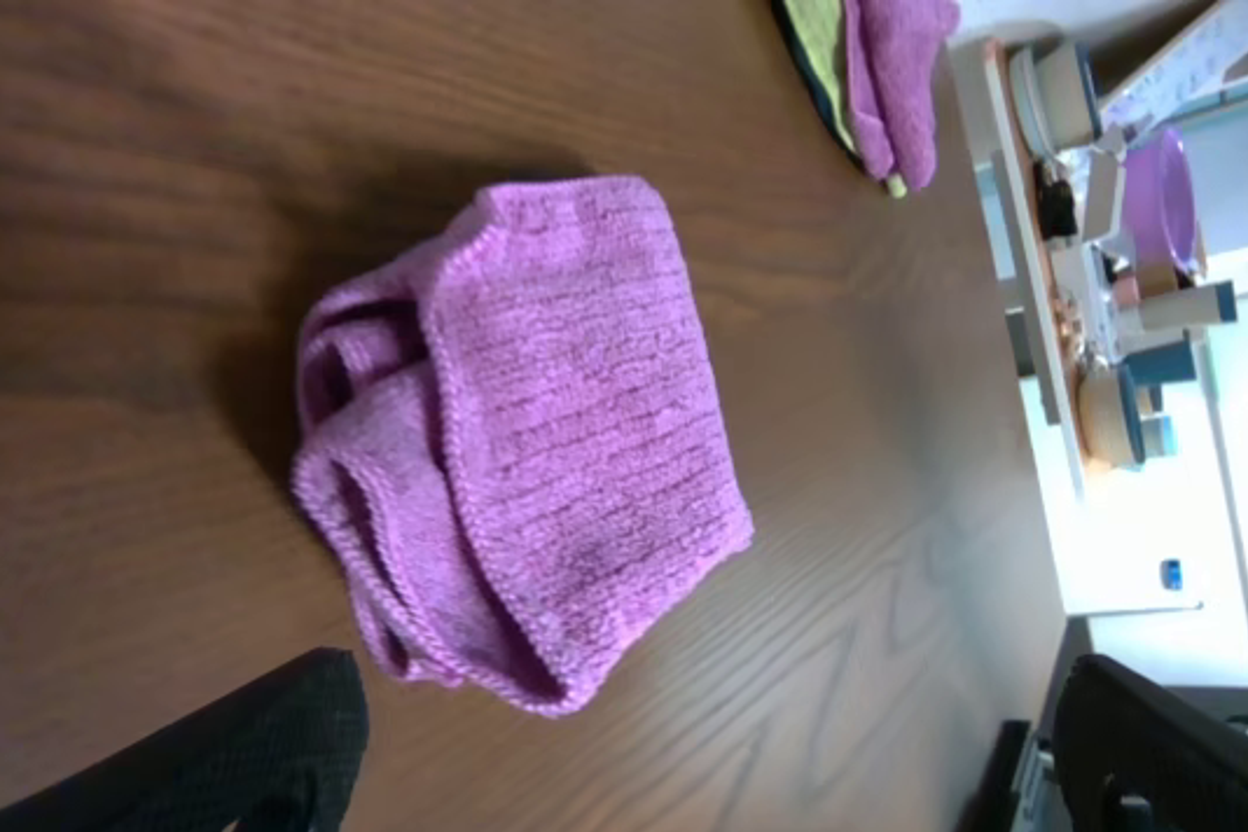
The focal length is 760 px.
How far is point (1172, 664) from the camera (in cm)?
332.5
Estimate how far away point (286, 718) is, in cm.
8.0
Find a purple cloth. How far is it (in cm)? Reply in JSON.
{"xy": [517, 482], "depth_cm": 18.5}
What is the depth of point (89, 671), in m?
0.143
